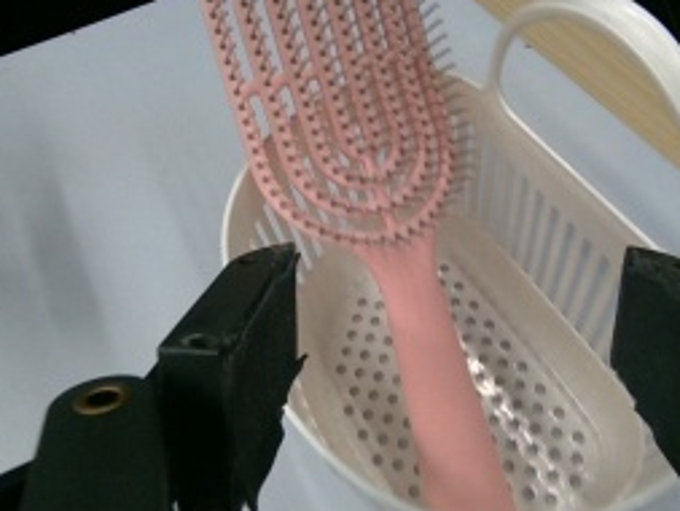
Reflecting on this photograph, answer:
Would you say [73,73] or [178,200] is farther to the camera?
[73,73]

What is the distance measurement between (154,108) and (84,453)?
1.169ft

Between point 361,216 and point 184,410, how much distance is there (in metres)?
0.123

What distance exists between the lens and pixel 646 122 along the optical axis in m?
0.339

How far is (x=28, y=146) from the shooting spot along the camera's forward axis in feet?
1.255

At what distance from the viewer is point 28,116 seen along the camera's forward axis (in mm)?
399

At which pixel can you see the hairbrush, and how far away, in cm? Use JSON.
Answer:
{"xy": [369, 189], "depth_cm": 18.9}

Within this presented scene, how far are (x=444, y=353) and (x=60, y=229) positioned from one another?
24.6 cm

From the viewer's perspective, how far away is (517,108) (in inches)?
13.33

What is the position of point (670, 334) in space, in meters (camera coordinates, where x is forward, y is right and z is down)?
(0.079, 0.047, 0.011)

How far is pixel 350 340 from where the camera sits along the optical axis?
26.2 centimetres

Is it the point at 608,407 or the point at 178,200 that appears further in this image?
the point at 178,200

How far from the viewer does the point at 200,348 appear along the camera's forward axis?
7.1 centimetres

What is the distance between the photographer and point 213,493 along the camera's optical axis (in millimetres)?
74

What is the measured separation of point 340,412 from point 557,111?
0.711 feet

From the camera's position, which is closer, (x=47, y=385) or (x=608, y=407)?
(x=608, y=407)

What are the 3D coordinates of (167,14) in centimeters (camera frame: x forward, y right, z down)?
(44.4, -12.7, -17.9)

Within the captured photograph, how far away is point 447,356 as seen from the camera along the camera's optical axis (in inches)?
7.36
